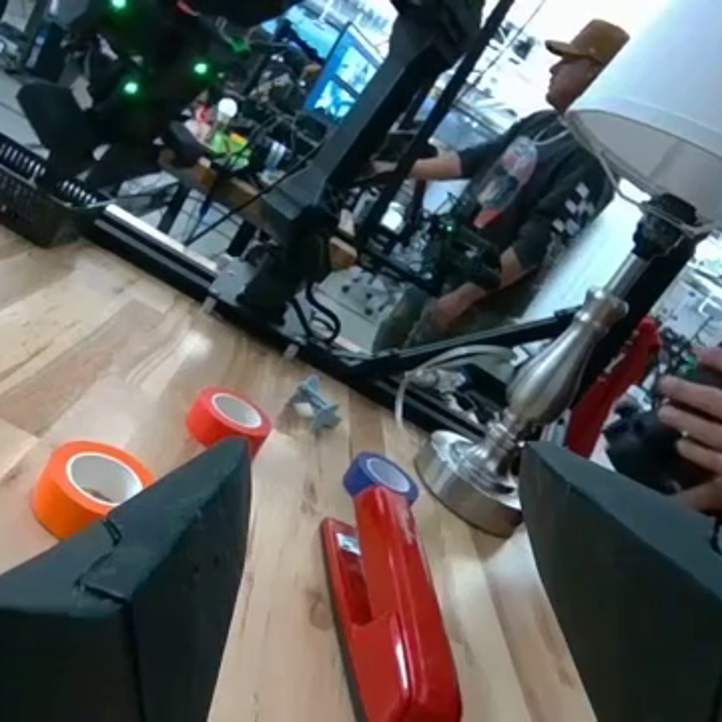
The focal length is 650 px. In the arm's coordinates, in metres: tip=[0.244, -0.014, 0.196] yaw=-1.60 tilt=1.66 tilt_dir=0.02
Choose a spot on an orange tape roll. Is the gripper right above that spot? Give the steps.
Orange tape roll: pixel (95, 474)
Spot straight below the gripper: below the image
Offset right in the image ≈ -0.070 m
Offset up in the image ≈ 0.237 m
Image right, in the arm's axes = (cos(yaw), sin(yaw)) = (cos(-1.60), sin(-1.60)) = (-0.029, -1.000)
Image up, in the arm's axes = (-sin(yaw), cos(yaw)) = (1.000, -0.029)
Move = offset right × image right + offset up × image up = -0.070 × (-0.029, -1.000) + 0.237 × (1.000, -0.029) = (0.239, 0.063) m
New position = tip + move = (0.244, -0.014) + (0.239, 0.063) = (0.483, 0.049) m
Length of the move = √(0.239² + 0.063²) = 0.247 m
Lined up (within 0.02 m)? 0.247 ≥ 0.02, so no
